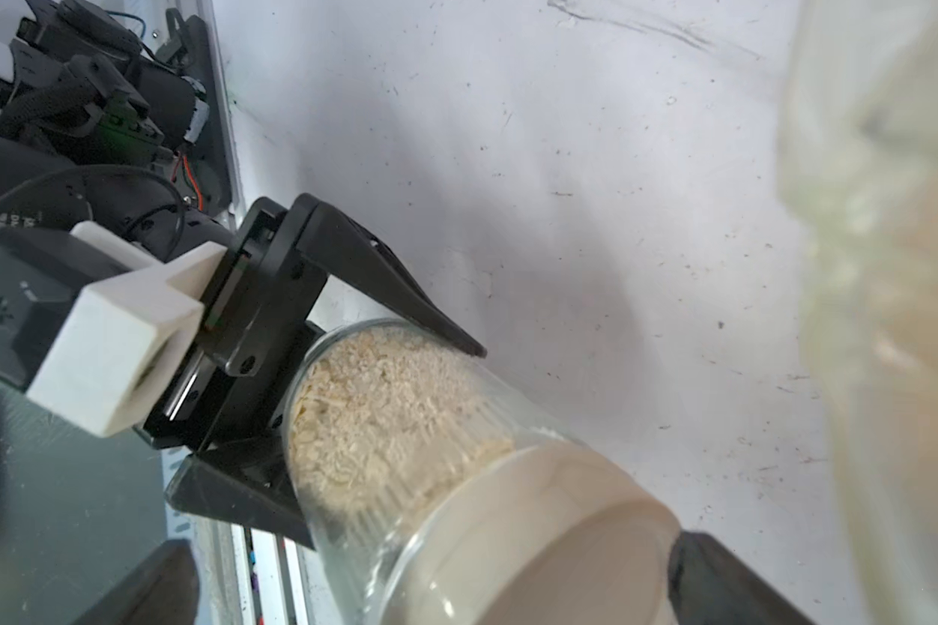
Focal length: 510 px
Question: How far is the jar at (491, 542) laterally from where the fingertips are? No need to be exact.
Answer: right: 0.01m

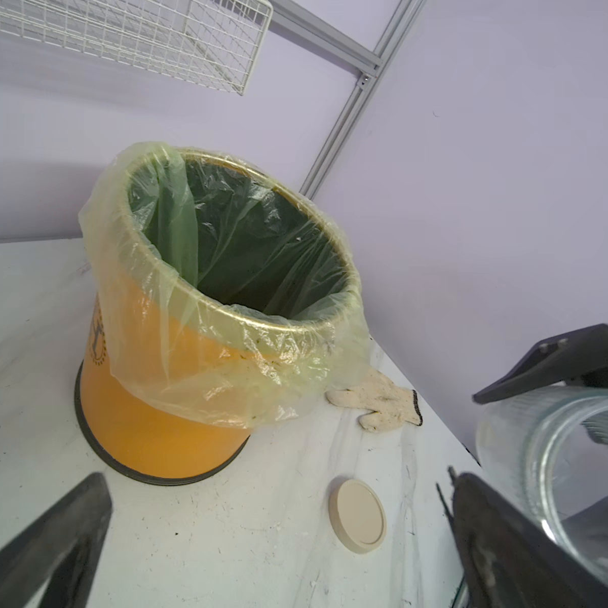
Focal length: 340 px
Question: How far is the thin plastic bag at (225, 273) laterally from where the fingertips are?
1: left: 0.08m
2: right: 0.08m
Answer: 1

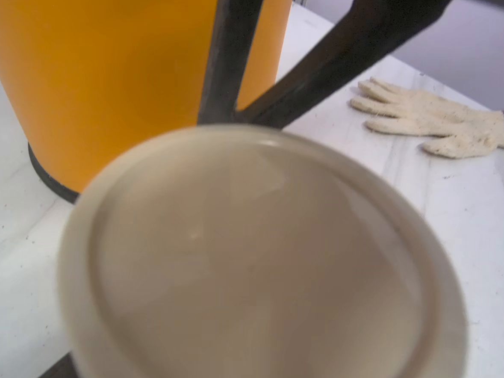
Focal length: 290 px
Question: How far is the orange bin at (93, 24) laterally from where the fingertips are?
1: right: 0.07m
2: left: 0.07m
Answer: 2

